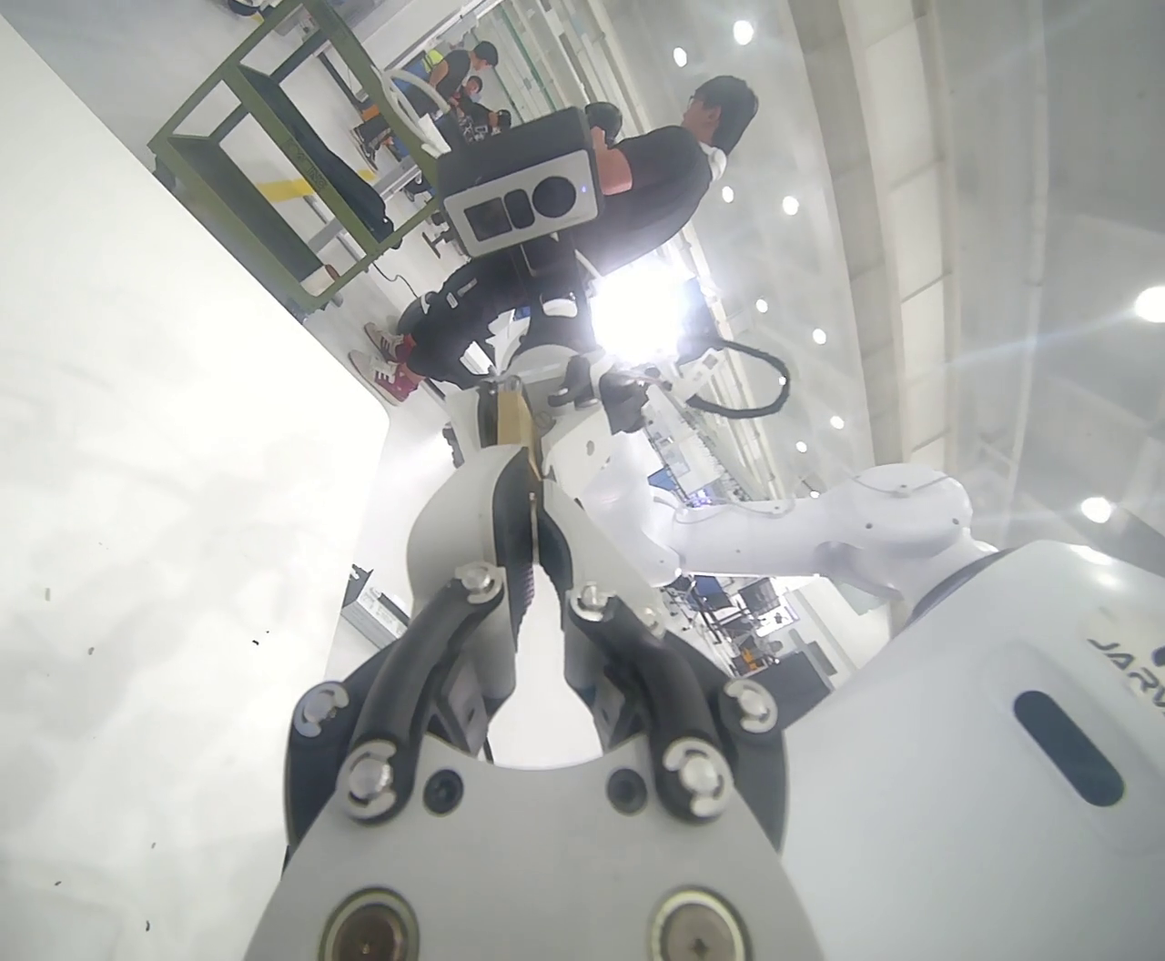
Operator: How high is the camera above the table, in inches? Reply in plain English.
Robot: It's 11.0 inches up.
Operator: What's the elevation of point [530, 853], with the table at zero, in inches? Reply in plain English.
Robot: It's 9.5 inches up.
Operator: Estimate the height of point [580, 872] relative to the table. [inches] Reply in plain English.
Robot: It's 9.7 inches up.
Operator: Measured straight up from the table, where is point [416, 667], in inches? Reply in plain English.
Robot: It's 8.9 inches up.
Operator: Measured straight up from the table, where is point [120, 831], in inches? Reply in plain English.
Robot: It's 0.0 inches up.
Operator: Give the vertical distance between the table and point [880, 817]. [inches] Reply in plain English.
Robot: Its height is 11.1 inches.
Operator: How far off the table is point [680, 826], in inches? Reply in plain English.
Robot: Its height is 10.1 inches.
